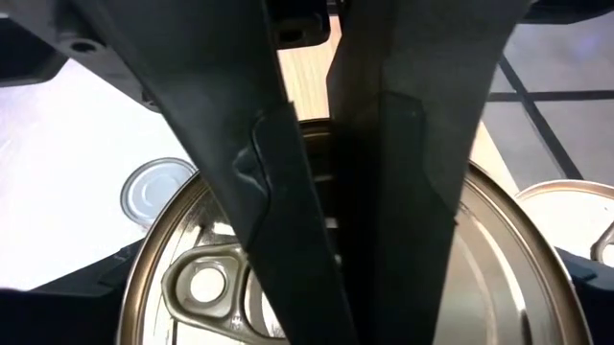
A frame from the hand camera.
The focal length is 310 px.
point (186, 319) observed depth (centimeters): 7
spatial distance point (112, 92) to point (467, 214) (centimeters): 56
line length point (484, 298) to point (321, 71) (centimeters): 26
Euclidean point (560, 124)–point (61, 268) (centimeters): 200
farthest of point (560, 124) and point (112, 92): point (560, 124)
measured depth of point (61, 268) (centimeters): 34
camera range to point (321, 71) (centimeters): 30
